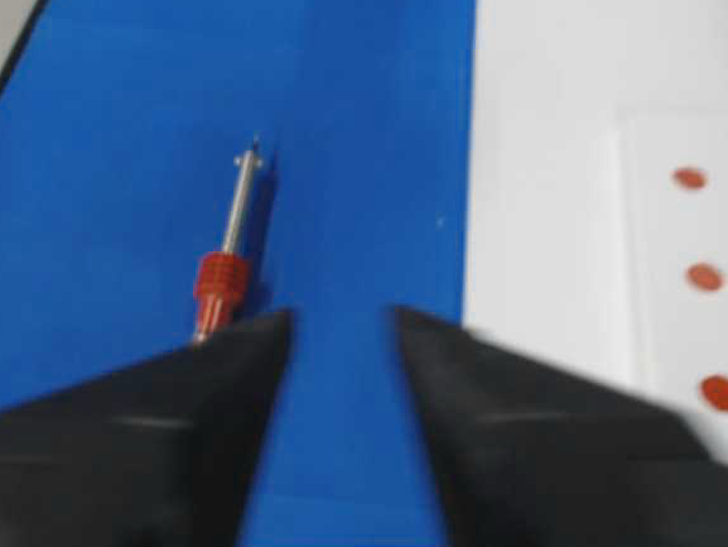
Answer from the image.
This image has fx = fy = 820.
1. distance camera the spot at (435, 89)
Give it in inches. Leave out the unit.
19.6
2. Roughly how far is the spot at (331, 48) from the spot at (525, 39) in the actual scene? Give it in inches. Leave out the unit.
4.8
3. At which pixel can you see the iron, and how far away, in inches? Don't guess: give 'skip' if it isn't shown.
(231, 239), 16.2 in
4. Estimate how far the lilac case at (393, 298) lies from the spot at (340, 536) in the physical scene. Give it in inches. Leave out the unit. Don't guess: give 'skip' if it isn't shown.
skip
